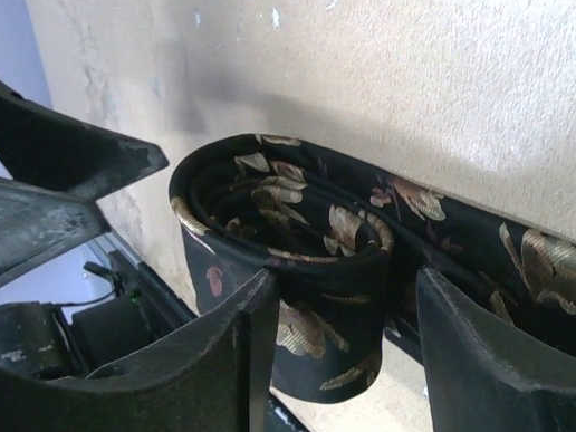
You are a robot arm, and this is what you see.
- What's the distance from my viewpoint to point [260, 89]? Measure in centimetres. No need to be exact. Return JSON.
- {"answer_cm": 23}
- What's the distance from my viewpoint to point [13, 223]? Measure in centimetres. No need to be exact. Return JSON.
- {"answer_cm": 18}
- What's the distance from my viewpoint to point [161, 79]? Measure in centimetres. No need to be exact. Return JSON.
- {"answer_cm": 32}
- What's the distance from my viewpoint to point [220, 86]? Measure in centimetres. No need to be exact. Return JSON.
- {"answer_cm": 26}
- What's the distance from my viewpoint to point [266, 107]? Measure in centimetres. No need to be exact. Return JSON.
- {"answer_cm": 23}
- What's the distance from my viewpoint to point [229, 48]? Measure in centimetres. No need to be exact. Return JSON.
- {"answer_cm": 24}
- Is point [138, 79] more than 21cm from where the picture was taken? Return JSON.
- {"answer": true}
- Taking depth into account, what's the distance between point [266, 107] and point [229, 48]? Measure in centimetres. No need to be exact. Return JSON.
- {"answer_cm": 4}
